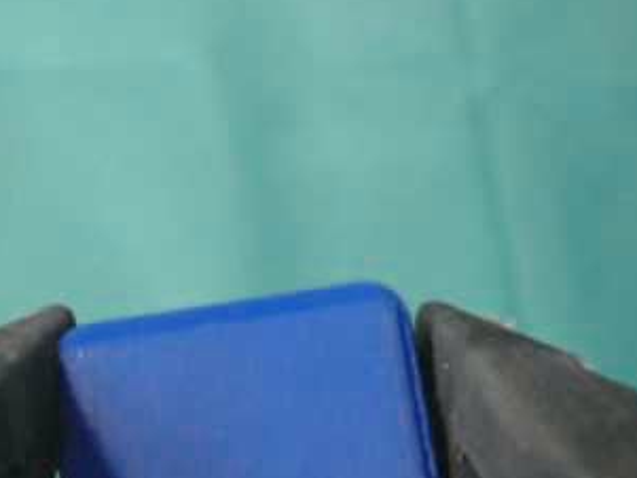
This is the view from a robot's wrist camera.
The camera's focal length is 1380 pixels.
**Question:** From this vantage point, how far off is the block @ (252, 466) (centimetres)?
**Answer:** I'd estimate 14.0 cm.

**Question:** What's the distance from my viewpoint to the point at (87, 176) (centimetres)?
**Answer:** 43.4 cm or so.

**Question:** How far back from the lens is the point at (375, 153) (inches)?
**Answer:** That's 18.0 in.

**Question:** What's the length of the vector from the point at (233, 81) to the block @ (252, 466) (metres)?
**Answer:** Roughly 0.329 m.

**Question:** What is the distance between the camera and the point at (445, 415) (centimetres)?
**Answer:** Depth: 13.2 cm.

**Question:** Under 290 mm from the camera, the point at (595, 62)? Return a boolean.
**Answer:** False

